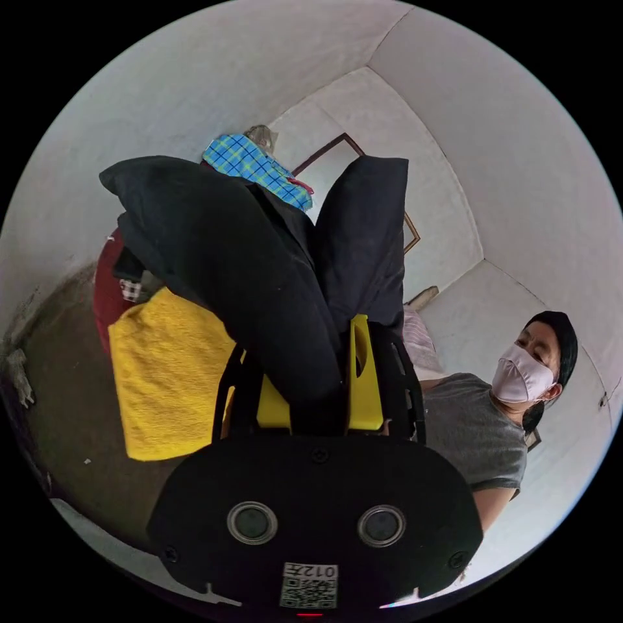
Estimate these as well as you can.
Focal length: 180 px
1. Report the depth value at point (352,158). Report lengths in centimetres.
156.9
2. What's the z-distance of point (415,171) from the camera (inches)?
65.3
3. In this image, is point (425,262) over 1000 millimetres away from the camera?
Yes.
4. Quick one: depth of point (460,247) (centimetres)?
228.0
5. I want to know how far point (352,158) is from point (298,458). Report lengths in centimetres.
242.5
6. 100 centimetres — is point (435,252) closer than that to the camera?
No.
